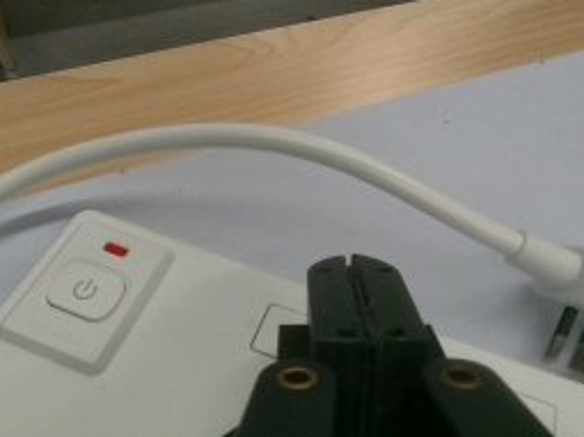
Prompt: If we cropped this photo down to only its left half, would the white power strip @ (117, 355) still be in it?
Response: yes

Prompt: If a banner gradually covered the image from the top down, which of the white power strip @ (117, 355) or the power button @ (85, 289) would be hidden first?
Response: the power button

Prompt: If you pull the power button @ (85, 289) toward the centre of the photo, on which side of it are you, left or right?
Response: right

